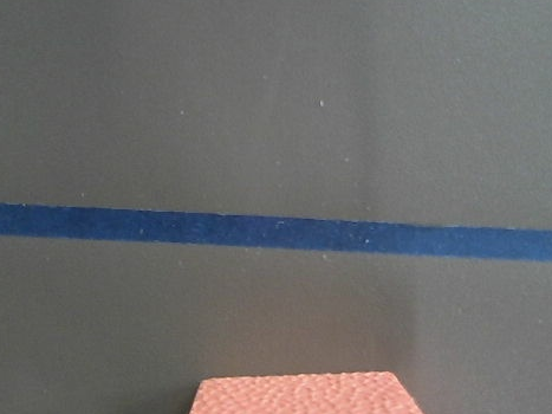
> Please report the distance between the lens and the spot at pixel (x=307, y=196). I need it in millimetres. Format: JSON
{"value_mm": 171}
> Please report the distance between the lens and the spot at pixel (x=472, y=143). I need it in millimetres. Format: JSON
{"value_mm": 171}
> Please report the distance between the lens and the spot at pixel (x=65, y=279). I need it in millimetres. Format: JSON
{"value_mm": 170}
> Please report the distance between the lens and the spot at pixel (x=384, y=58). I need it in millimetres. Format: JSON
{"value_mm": 170}
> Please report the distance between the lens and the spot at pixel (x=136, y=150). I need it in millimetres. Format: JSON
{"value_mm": 170}
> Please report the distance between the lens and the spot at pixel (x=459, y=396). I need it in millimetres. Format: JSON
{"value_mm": 172}
